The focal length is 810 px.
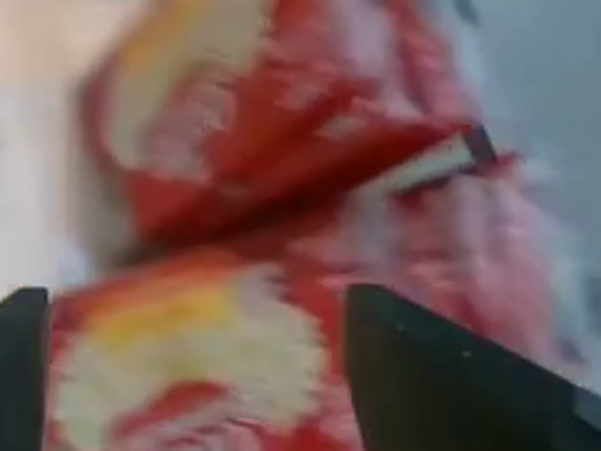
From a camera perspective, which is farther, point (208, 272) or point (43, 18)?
point (43, 18)

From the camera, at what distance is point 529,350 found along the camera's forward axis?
277mm

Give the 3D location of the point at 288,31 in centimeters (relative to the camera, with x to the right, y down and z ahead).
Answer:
(-0.5, -7.0, 29.4)

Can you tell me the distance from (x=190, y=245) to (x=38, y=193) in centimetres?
8.6

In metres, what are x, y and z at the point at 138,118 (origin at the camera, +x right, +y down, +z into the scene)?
(-0.072, -0.048, 0.353)

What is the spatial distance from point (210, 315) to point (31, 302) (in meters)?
0.21

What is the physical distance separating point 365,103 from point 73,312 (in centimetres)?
14.4

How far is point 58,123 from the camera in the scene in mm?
392

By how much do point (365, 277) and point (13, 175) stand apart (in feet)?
0.59

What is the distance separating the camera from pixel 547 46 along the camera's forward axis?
2.08 metres

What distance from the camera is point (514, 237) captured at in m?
0.28

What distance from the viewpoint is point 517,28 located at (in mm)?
2039

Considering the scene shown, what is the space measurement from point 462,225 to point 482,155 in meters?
0.03

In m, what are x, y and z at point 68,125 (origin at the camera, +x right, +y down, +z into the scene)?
(-0.117, -0.050, 0.395)

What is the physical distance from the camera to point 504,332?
27.8 cm

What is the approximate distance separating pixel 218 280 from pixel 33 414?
21.8 cm

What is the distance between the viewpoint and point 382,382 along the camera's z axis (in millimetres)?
98

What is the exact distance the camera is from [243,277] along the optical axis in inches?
12.00

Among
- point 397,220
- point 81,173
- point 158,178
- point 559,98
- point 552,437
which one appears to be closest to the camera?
point 552,437

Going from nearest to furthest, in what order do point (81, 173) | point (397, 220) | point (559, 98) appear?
point (397, 220)
point (81, 173)
point (559, 98)

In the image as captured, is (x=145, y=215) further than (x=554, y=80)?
No

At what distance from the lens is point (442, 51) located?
294mm

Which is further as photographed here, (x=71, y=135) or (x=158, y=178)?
(x=71, y=135)
